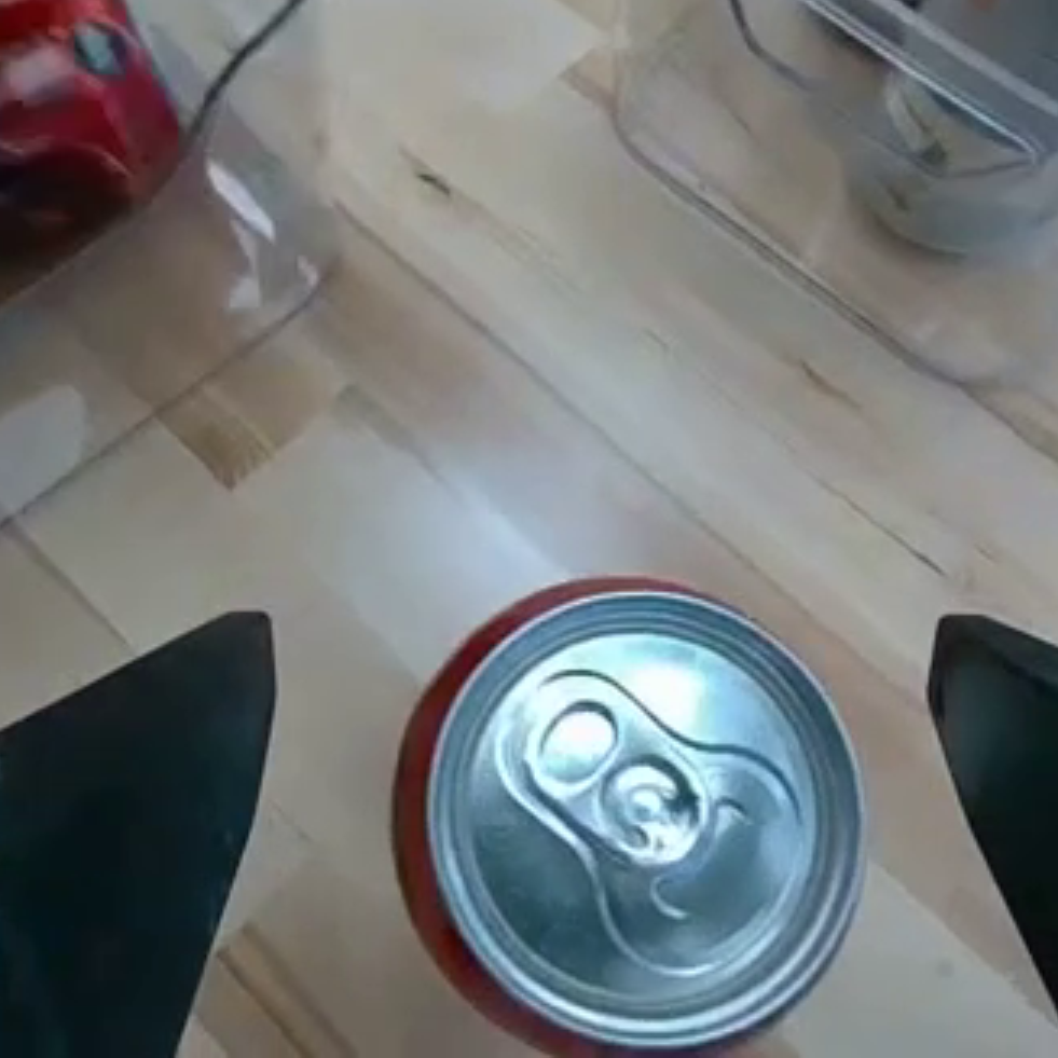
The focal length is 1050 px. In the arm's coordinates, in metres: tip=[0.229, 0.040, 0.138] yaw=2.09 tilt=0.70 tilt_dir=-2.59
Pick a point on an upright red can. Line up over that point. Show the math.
Upright red can: pixel (635, 784)
Spot straight below the gripper: (590, 696)
Gap right in the picture ≈ 0.005 m
Gap up in the picture ≈ -0.011 m
Picture right, in the arm's axes = (cos(yaw), sin(yaw)) = (cos(2.09), sin(2.09)) = (-0.496, 0.868)
Picture up, in the arm's axes = (-sin(yaw), cos(yaw)) = (-0.868, -0.496)
Move = gap right × picture right + gap up × picture up = 0.005 × (-0.496, 0.868) + (-0.011) × (-0.868, -0.496) = (0.007, 0.010) m
Target = tip + move = (0.229, 0.040) + (0.007, 0.010) = (0.236, 0.050) m
Distance to move = √(0.007² + 0.010²) = 0.012 m
Lined up before moving (within 0.02 m)? 0.012 < 0.02, so yes
